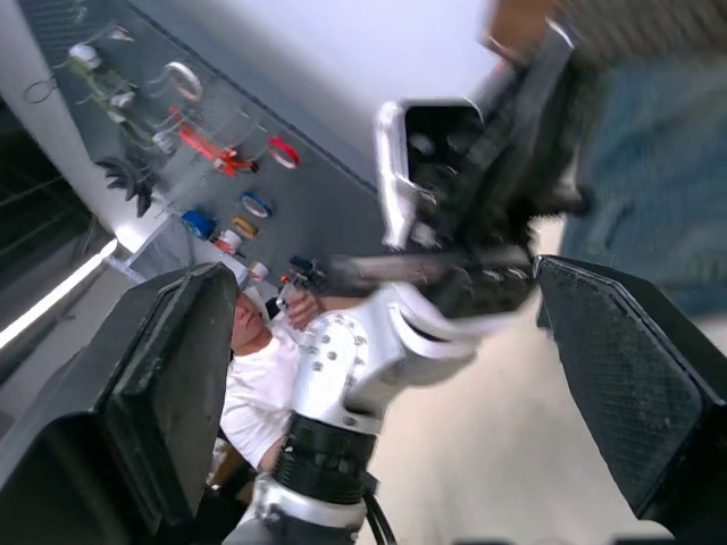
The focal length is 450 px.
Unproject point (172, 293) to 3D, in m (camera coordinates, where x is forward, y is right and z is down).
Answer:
(0.074, -0.032, 0.004)

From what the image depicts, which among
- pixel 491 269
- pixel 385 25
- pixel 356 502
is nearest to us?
pixel 491 269

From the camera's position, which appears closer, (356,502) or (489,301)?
(489,301)

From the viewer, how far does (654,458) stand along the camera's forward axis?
0.209 ft

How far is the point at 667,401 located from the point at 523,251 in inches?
4.60

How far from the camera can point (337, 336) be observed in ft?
0.85

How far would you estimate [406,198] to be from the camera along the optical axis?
18.9 centimetres

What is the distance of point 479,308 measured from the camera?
177 millimetres

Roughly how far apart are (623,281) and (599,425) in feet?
0.09

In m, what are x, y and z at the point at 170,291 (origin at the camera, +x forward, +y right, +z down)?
(0.075, -0.032, 0.003)

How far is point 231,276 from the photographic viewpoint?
0.10 meters

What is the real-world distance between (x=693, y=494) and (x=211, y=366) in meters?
0.08

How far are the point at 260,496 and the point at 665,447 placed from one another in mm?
230

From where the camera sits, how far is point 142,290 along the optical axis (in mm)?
77

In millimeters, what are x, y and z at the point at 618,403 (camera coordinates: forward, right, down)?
(73, 42, 22)

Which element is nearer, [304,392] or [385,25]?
[304,392]

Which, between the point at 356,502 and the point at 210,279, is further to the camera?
the point at 356,502

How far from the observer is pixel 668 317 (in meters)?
0.07

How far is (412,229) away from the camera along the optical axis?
18.8 centimetres

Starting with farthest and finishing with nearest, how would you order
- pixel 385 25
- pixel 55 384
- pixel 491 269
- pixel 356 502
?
1. pixel 385 25
2. pixel 356 502
3. pixel 491 269
4. pixel 55 384

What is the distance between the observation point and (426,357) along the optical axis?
22.2 centimetres

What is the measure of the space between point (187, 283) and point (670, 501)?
0.269 ft
